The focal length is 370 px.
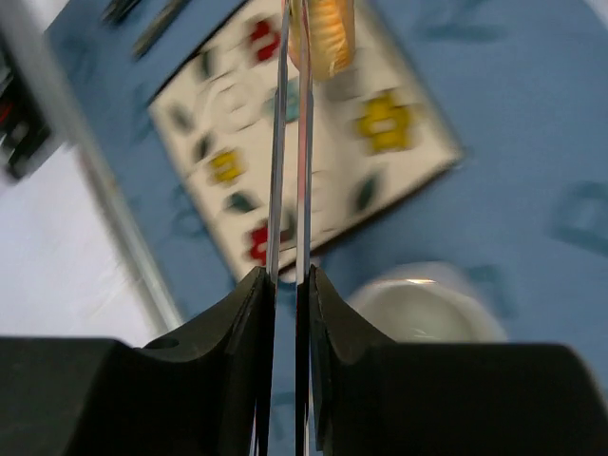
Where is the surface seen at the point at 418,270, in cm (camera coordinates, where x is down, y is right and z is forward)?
(2.8, 8.6, 28.1)

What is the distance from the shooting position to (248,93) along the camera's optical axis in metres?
0.33

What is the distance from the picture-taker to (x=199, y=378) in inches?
2.13

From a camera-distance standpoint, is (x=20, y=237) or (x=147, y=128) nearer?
(x=147, y=128)

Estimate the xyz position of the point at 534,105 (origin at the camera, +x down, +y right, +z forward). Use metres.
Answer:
(-0.087, 0.156, 0.250)

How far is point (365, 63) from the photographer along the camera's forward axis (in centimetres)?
28.1

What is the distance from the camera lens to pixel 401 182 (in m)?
0.28

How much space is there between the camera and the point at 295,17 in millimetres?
184

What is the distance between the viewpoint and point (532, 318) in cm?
26.0

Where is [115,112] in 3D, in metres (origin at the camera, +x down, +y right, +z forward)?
(-0.131, -0.204, 0.399)

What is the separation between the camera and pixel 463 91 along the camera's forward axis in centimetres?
26.7

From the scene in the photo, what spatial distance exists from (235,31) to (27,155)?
12.94 inches

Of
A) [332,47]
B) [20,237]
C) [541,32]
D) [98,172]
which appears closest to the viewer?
[332,47]

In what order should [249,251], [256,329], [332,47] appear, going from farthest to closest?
[249,251] → [332,47] → [256,329]

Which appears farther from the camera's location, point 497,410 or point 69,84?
point 69,84

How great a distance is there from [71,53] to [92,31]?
40 mm

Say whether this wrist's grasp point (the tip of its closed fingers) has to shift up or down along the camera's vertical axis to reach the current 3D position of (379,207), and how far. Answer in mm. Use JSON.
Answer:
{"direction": "up", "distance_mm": 36}

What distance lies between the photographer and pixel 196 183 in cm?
34.7

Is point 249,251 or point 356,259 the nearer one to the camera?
point 356,259

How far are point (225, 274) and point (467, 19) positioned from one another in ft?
0.94

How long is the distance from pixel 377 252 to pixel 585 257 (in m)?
0.14

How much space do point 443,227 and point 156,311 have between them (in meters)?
0.30

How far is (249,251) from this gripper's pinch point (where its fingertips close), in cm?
18.7

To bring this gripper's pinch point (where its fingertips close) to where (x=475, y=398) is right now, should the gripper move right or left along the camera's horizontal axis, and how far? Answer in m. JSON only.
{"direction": "right", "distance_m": 0.021}

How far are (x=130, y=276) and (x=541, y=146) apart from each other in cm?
39.9

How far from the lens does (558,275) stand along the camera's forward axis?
0.827 feet

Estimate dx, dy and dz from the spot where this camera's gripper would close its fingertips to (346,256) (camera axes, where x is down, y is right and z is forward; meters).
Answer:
(0.002, 0.041, 0.160)
